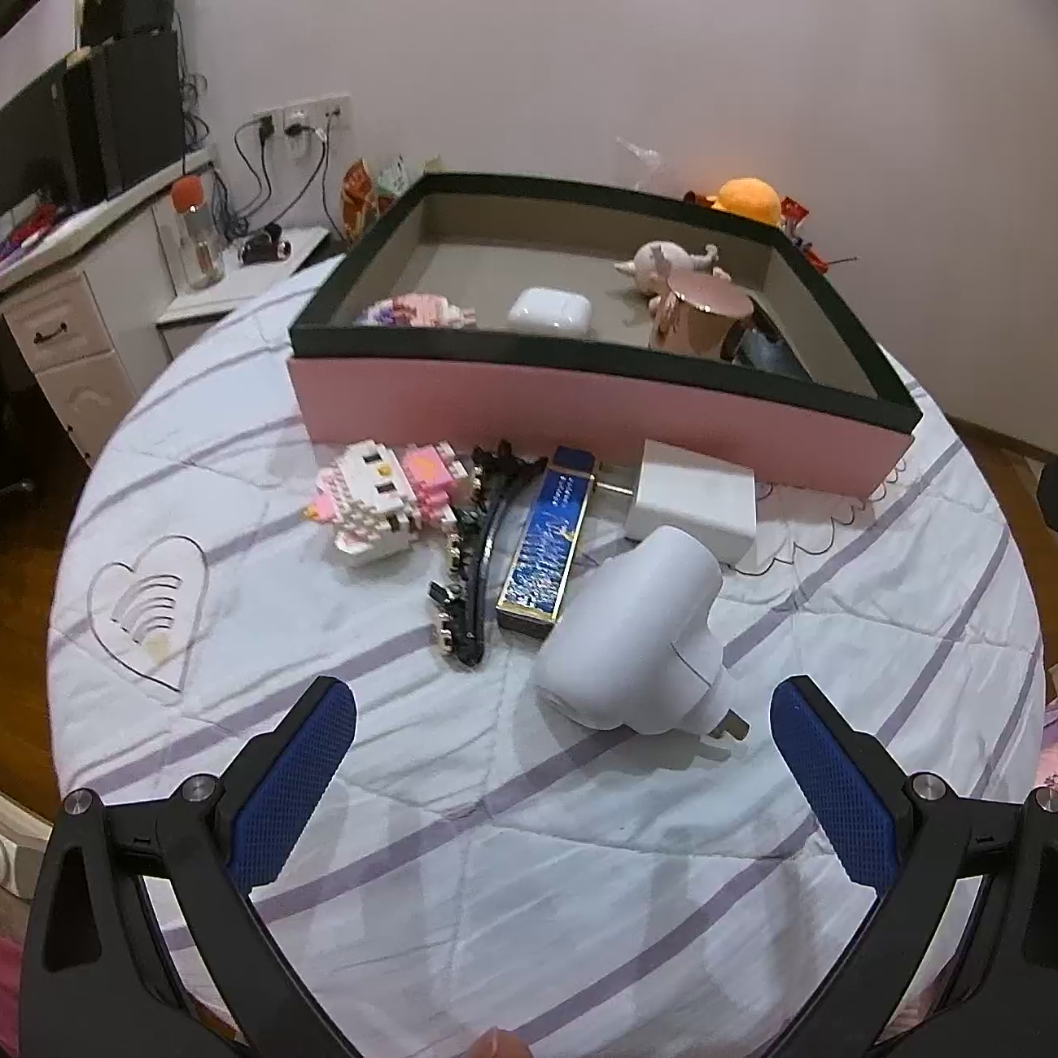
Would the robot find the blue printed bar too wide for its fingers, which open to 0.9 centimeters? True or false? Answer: true
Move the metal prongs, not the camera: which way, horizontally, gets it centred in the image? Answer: left
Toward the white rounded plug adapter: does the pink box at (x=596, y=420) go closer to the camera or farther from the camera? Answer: closer
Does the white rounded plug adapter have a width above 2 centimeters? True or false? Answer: true
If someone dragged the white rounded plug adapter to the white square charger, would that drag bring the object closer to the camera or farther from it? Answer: farther
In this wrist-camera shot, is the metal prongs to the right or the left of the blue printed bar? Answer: right
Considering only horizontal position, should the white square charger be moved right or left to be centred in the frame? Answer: left
